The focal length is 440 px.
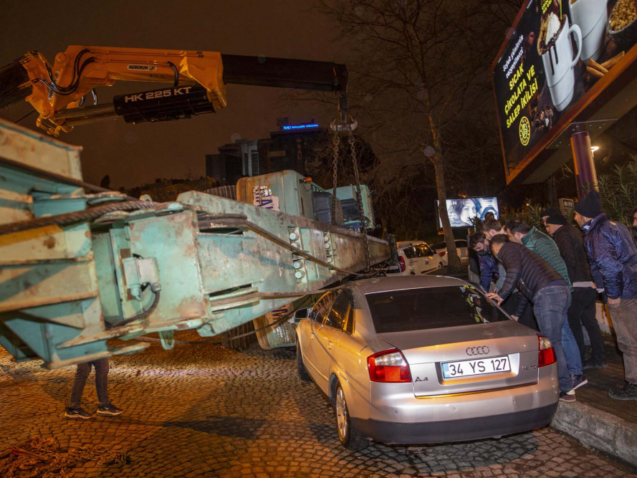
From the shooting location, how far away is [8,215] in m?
2.13

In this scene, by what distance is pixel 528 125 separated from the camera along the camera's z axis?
1097 centimetres

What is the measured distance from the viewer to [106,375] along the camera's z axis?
17.0 feet

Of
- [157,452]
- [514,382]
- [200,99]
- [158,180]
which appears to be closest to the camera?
[514,382]

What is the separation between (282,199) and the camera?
7.50 m

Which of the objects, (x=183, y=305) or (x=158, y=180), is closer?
(x=183, y=305)

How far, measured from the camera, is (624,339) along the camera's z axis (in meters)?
4.19

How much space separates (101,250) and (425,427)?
252cm

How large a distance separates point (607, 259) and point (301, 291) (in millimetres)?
2945

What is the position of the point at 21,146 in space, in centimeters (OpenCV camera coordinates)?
(-148, -46, 217)

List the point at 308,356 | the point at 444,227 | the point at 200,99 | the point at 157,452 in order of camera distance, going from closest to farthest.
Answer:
the point at 157,452
the point at 308,356
the point at 200,99
the point at 444,227

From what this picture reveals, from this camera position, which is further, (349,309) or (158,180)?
(158,180)

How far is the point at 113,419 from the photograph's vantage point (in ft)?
16.2

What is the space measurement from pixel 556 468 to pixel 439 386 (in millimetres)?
1083

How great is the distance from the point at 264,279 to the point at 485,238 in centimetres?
400

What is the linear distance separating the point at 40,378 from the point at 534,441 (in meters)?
7.33

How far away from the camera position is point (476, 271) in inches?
362

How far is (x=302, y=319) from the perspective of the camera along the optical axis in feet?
19.0

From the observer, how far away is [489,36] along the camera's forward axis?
17.1m

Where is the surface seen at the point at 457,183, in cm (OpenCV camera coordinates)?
(998, -396, 3145)

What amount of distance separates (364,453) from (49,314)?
2726 millimetres

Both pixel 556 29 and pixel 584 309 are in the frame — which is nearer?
pixel 584 309

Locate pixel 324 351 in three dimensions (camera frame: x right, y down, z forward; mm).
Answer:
(58, 1145, 4446)
